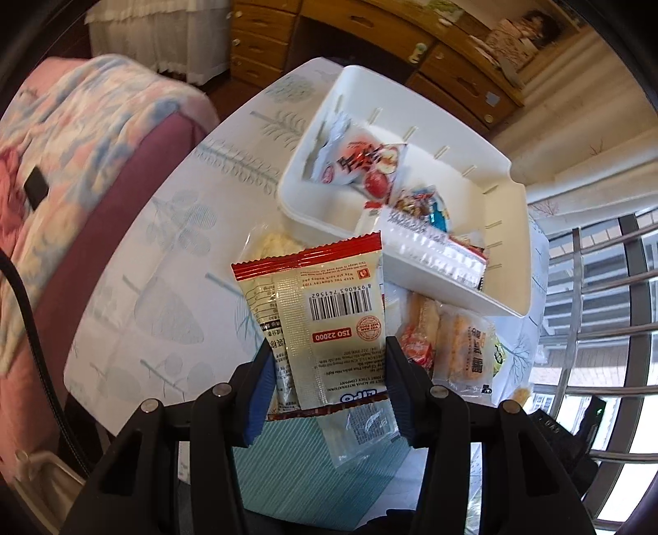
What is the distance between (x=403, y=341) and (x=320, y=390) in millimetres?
166

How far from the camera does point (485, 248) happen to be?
346 millimetres

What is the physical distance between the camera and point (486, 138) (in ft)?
2.211

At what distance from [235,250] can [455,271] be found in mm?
237

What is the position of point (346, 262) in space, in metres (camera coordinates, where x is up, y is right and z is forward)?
(0.007, 0.008, 0.105)

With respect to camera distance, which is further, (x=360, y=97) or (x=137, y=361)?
(x=360, y=97)

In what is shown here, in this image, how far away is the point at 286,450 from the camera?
0.743 feet

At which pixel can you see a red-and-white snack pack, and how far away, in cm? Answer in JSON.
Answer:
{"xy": [362, 161], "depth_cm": 25.7}

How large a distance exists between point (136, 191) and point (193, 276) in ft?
1.284

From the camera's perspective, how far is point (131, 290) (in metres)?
0.213

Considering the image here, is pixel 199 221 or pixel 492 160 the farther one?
pixel 492 160

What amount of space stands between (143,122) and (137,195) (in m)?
0.175

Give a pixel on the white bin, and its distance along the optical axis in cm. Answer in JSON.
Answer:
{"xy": [510, 231], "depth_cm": 30.2}

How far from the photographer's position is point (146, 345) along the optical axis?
0.684 ft

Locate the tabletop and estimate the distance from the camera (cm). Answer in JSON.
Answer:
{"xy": [165, 264], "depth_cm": 22.9}

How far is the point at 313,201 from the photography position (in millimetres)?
280

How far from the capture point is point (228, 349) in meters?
0.233

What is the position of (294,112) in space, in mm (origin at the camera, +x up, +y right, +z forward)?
(238, -47, 304)

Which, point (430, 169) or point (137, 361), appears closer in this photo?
point (137, 361)

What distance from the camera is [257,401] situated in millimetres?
76
